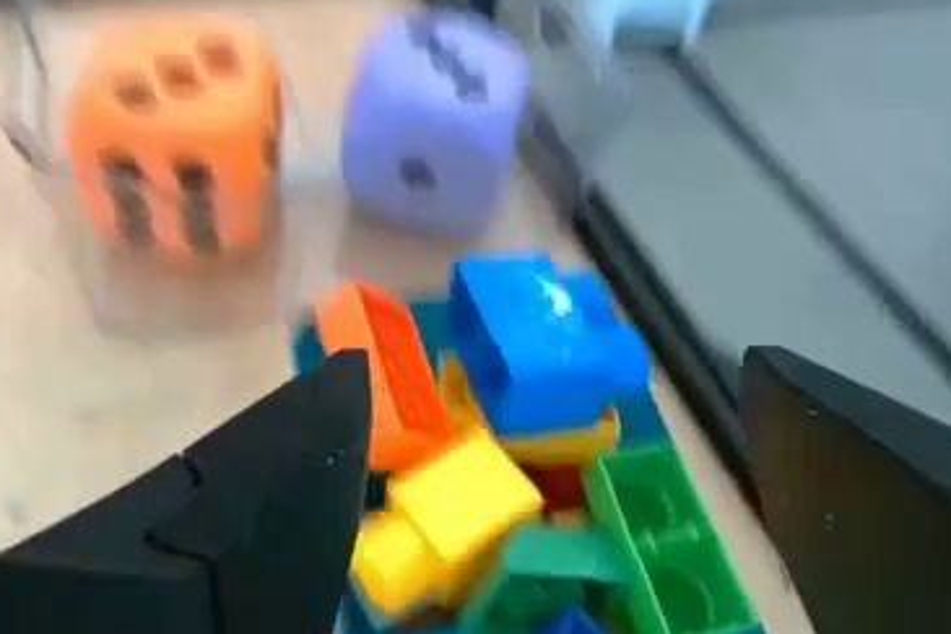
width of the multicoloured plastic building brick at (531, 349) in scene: 5.9 cm
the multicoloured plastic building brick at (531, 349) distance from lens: 27.7 cm
